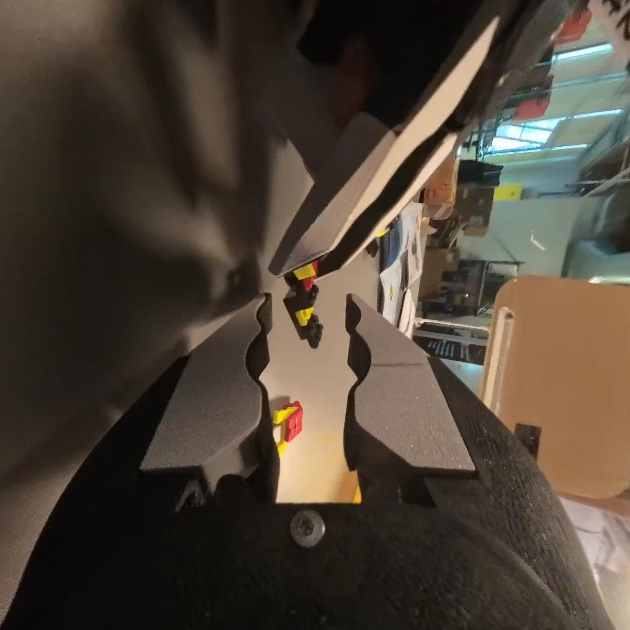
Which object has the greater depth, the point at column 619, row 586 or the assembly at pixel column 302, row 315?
It's the point at column 619, row 586.

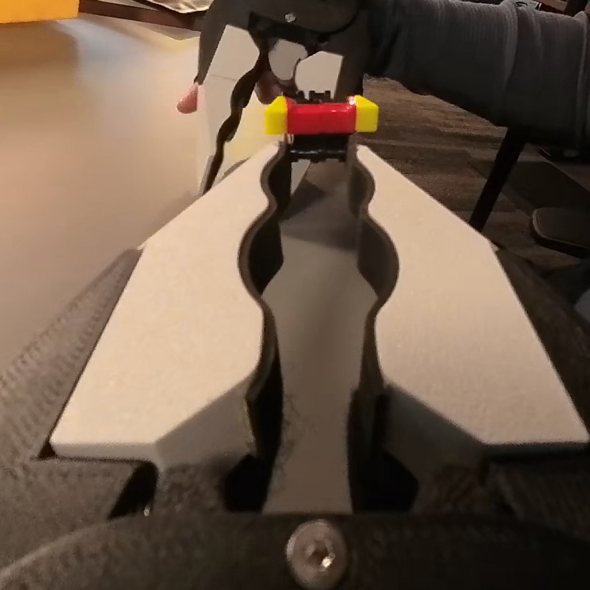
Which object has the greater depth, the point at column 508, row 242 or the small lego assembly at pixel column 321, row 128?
It's the point at column 508, row 242.

